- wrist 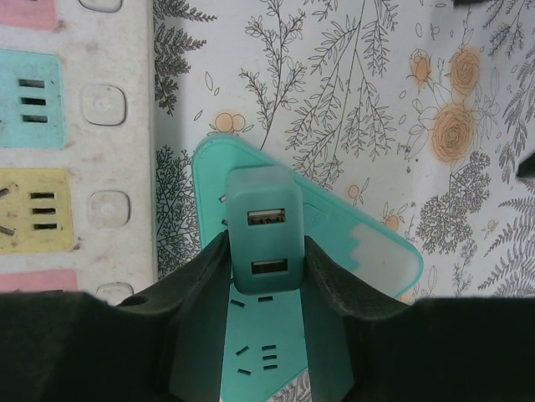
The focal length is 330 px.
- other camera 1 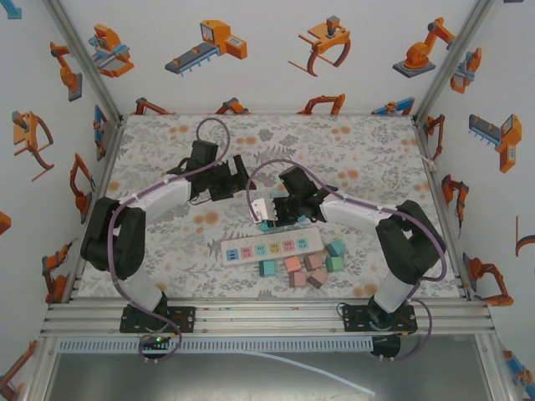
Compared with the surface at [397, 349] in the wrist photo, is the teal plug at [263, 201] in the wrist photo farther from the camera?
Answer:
yes
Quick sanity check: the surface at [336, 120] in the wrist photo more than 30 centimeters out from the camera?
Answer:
no
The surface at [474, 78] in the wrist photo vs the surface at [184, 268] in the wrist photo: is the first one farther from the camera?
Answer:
yes
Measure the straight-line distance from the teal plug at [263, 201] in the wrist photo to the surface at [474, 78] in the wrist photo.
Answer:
20.6 centimeters
